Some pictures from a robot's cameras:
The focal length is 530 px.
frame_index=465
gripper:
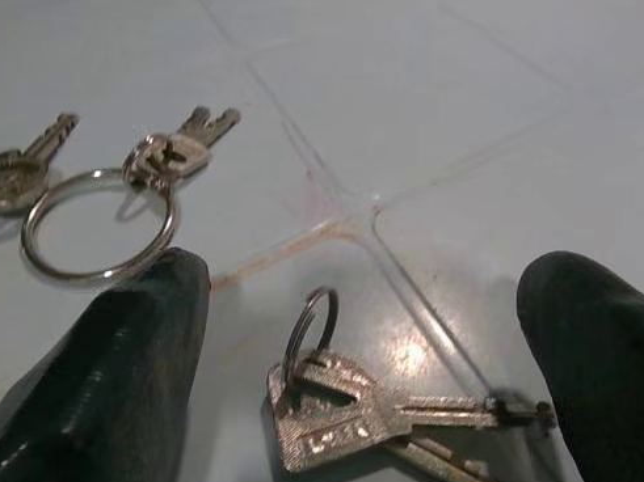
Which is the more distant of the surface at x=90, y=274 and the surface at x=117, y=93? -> Looks like the surface at x=117, y=93.
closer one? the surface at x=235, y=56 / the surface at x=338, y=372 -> The surface at x=338, y=372 is in front.
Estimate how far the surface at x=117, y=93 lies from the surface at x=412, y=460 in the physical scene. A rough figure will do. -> About 161 mm, straight-line.
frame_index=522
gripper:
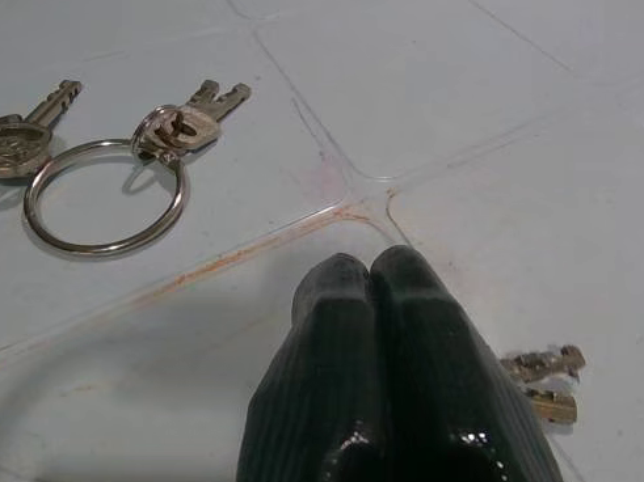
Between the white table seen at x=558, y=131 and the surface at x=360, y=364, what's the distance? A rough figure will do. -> Around 139 mm.
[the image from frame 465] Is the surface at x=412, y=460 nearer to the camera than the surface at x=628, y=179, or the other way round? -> The surface at x=412, y=460 is nearer the lens.
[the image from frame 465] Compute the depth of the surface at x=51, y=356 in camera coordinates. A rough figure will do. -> Close to 65 mm.
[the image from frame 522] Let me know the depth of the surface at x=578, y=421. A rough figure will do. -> It's roughly 105 mm from the lens.
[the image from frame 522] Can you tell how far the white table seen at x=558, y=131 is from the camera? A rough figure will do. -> Looks like 175 mm.
